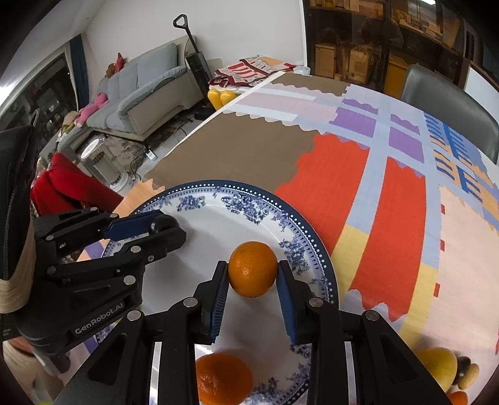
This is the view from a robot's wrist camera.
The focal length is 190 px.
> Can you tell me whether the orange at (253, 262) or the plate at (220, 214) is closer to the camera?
the orange
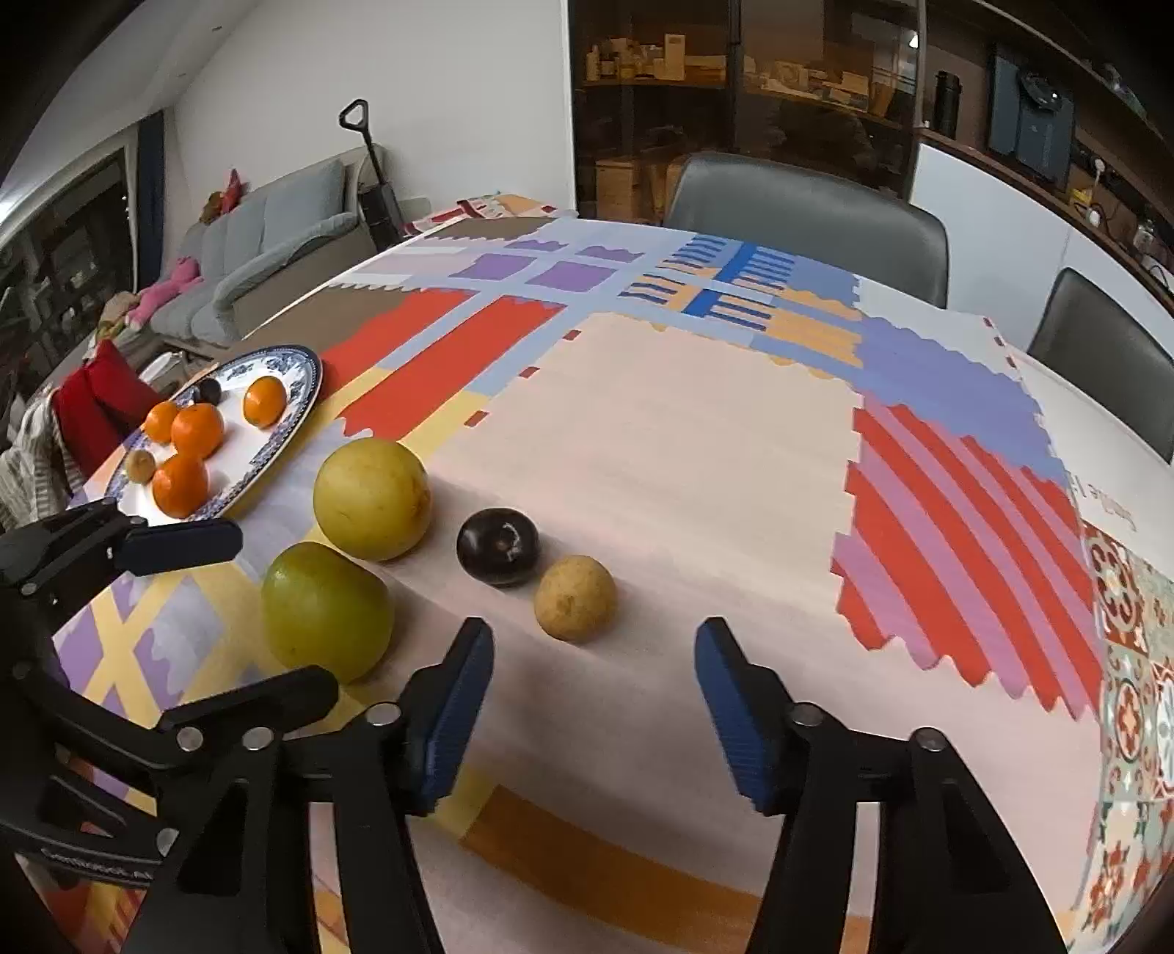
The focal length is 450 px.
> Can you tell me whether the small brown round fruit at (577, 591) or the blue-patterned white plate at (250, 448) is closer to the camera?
the small brown round fruit
